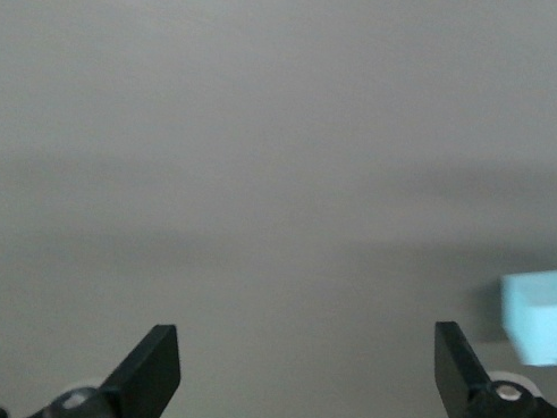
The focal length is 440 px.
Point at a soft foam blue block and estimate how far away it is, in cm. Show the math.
Position in the image: (555, 316)
Endpoints: (553, 270), (556, 364)
Size in the image = √((556 - 553)² + (364 - 270)²) = 94 px
Real size ≈ 8.3 cm
Distance = focal length · real size / size in the image = 440 · 8.3 / 94 = 38.9 cm
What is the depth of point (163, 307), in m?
0.450
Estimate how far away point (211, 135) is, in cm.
40.1
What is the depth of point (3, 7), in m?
0.382
